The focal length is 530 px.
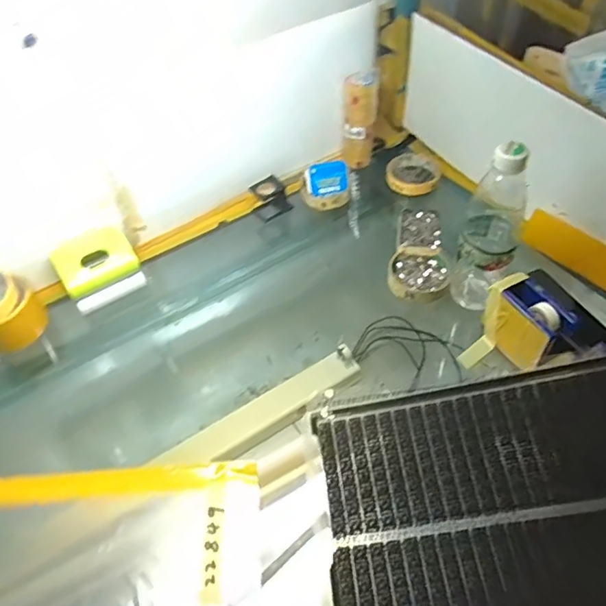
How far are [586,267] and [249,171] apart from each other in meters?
0.548

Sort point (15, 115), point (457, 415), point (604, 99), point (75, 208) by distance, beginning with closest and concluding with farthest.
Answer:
point (457, 415)
point (604, 99)
point (15, 115)
point (75, 208)

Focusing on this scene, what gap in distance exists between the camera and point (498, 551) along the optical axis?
413 millimetres

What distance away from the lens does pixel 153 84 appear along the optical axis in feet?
2.693

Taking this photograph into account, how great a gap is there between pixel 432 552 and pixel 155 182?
71.3 cm

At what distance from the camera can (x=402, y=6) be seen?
819mm

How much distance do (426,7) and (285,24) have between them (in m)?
0.217

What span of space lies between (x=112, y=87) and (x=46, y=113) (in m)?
0.105

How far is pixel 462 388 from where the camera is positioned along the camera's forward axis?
477 millimetres

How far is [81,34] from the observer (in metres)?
0.751

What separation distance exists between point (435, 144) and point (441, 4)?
0.947 feet

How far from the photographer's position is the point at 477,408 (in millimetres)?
463

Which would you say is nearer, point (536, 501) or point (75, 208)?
point (536, 501)

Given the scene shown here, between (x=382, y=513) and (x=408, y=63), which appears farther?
(x=408, y=63)

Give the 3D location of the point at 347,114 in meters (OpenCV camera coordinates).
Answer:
(0.072, -0.306, 0.856)

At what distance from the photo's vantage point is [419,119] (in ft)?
3.054

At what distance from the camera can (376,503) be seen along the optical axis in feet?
1.465

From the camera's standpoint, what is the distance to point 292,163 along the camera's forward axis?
90.7 cm

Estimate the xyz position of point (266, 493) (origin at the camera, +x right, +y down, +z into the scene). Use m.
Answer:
(-0.039, 0.204, 0.565)

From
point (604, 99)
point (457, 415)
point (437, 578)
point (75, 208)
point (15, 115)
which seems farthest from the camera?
point (75, 208)

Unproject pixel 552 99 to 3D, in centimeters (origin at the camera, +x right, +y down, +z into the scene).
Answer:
(31.6, -25.8, 66.7)

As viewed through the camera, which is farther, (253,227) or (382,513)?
(253,227)

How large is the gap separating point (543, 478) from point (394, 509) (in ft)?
0.408
